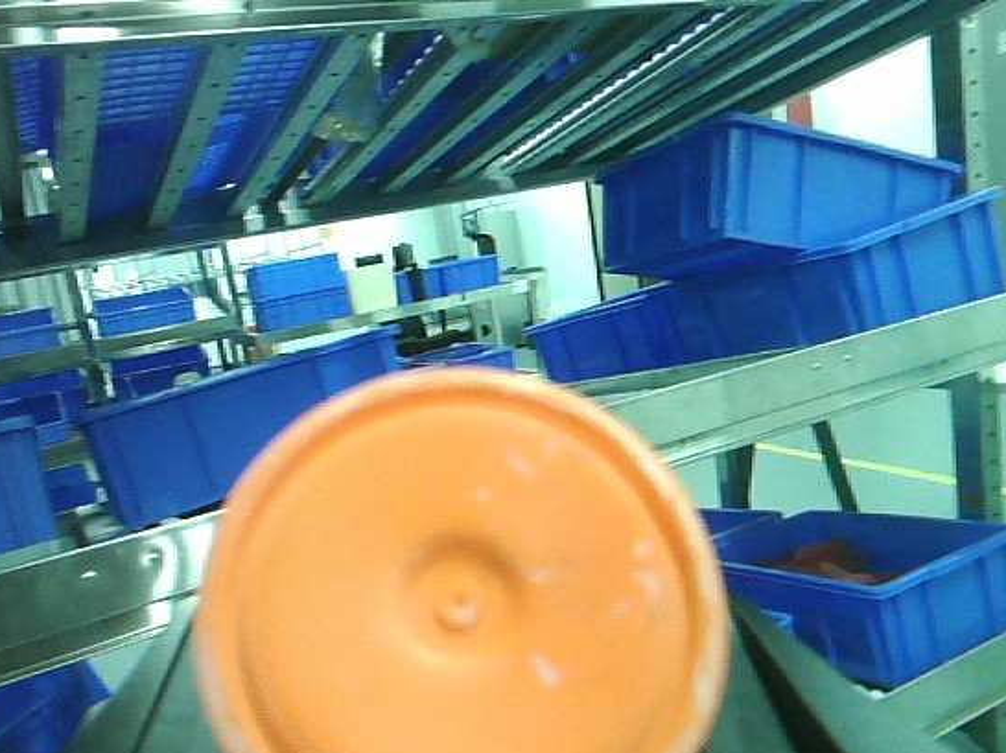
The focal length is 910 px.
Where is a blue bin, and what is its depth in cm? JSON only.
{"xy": [739, 192], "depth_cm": 129.1}
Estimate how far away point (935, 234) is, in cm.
134.6
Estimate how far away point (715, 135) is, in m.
1.285
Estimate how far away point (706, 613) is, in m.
0.079
